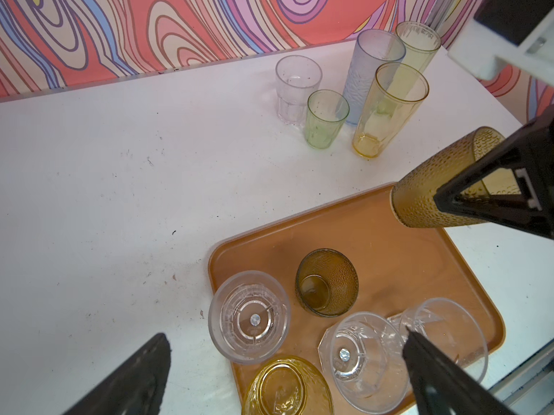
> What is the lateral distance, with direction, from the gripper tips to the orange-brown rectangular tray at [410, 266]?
The arm's lateral step to align the jaws with the orange-brown rectangular tray at [410, 266] is 20.0 cm to the right.
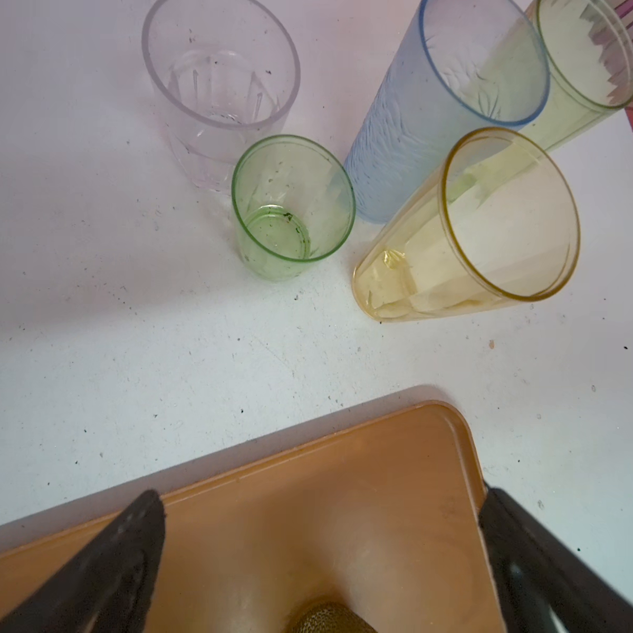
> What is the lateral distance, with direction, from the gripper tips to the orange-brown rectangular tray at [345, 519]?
The arm's lateral step to align the jaws with the orange-brown rectangular tray at [345, 519] is 1.8 cm to the right.
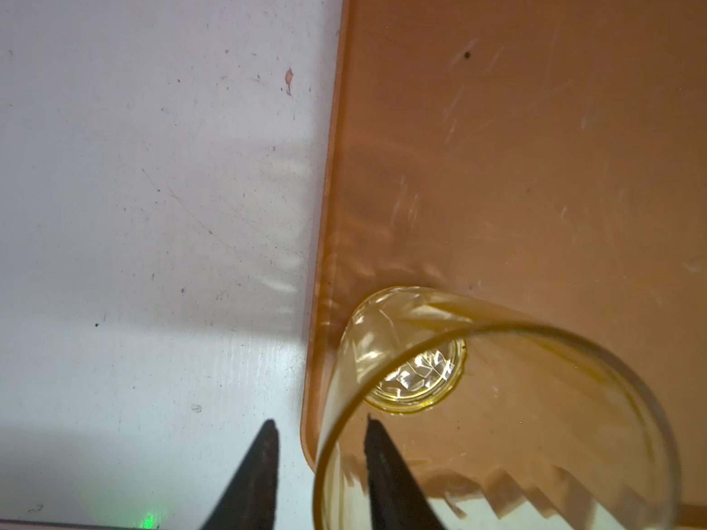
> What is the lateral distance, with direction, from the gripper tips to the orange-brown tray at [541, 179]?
The arm's lateral step to align the jaws with the orange-brown tray at [541, 179] is 10.9 cm to the right.
